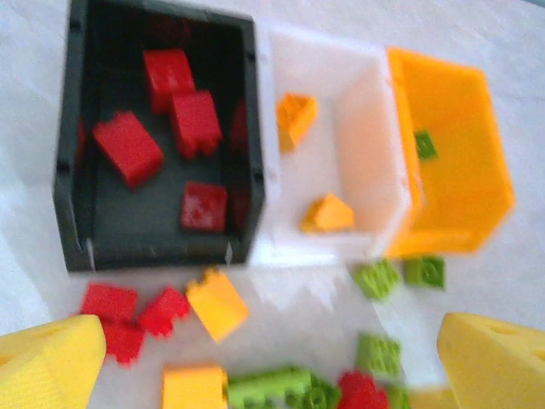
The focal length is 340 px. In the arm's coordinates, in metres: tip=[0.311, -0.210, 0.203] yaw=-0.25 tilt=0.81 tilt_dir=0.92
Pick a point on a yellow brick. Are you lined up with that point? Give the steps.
Yellow brick: at (218, 306)
Going straight down, the gripper lands at: (183, 314)
Gap right in the picture ≈ 0.023 m
Gap up in the picture ≈ 0.006 m
Picture right, in the arm's axes = (cos(yaw), sin(yaw)) = (cos(-0.25), sin(-0.25)) = (0.969, -0.247)
Picture up, in the arm's axes = (-sin(yaw), cos(yaw)) = (0.247, 0.969)
Move = gap right × picture right + gap up × picture up = 0.023 × (0.969, -0.247) + 0.006 × (0.247, 0.969) = (0.024, 0.000) m
Target = tip + move = (0.311, -0.210) + (0.024, 0.000) = (0.335, -0.210) m
Length of the move = √(0.024² + 0.000²) = 0.024 m
Lined up (within 0.02 m)? 0.024 ≥ 0.02, so no
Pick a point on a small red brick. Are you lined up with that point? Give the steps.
Small red brick: at (169, 74)
Going straight down, the gripper lands at: (183, 314)
Gap right in the picture ≈ -0.023 m
Gap up in the picture ≈ 0.176 m
Picture right, in the arm's axes = (cos(yaw), sin(yaw)) = (cos(-0.25), sin(-0.25)) = (0.969, -0.247)
Picture up, in the arm's axes = (-sin(yaw), cos(yaw)) = (0.247, 0.969)
Move = gap right × picture right + gap up × picture up = -0.023 × (0.969, -0.247) + 0.176 × (0.247, 0.969) = (0.021, 0.176) m
Target = tip + move = (0.311, -0.210) + (0.021, 0.176) = (0.332, -0.034) m
Length of the move = √(0.021² + 0.176²) = 0.177 m
Lined up (within 0.02 m)? 0.177 ≥ 0.02, so no
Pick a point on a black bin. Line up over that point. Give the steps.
Black bin: at (112, 226)
Going straight down, the gripper lands at: (183, 314)
Gap right in the picture ≈ -0.053 m
Gap up in the picture ≈ 0.065 m
Picture right, in the arm's axes = (cos(yaw), sin(yaw)) = (cos(-0.25), sin(-0.25)) = (0.969, -0.247)
Picture up, in the arm's axes = (-sin(yaw), cos(yaw)) = (0.247, 0.969)
Move = gap right × picture right + gap up × picture up = -0.053 × (0.969, -0.247) + 0.065 × (0.247, 0.969) = (-0.035, 0.076) m
Target = tip + move = (0.311, -0.210) + (-0.035, 0.076) = (0.276, -0.134) m
Length of the move = √((-0.035)² + 0.076²) = 0.084 m
Already lined up (within 0.02 m)? 0.084 ≥ 0.02, so no
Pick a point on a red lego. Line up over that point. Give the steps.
Red lego: at (123, 140)
Going straight down, the gripper lands at: (183, 314)
Gap right in the picture ≈ -0.050 m
Gap up in the picture ≈ 0.120 m
Picture right, in the arm's axes = (cos(yaw), sin(yaw)) = (cos(-0.25), sin(-0.25)) = (0.969, -0.247)
Picture up, in the arm's axes = (-sin(yaw), cos(yaw)) = (0.247, 0.969)
Move = gap right × picture right + gap up × picture up = -0.050 × (0.969, -0.247) + 0.120 × (0.247, 0.969) = (-0.019, 0.129) m
Target = tip + move = (0.311, -0.210) + (-0.019, 0.129) = (0.292, -0.081) m
Length of the move = √((-0.019)² + 0.129²) = 0.130 m
Already lined up (within 0.02 m)? 0.130 ≥ 0.02, so no
